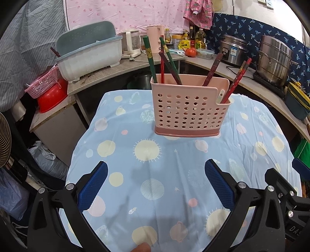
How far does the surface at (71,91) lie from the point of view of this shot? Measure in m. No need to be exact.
0.45 metres
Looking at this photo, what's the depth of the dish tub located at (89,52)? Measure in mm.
464 millimetres
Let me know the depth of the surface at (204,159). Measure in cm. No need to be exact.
26 centimetres
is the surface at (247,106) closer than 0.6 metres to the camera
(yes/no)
yes
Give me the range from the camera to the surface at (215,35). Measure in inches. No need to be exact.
35 inches
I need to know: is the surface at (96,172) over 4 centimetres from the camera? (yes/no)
yes
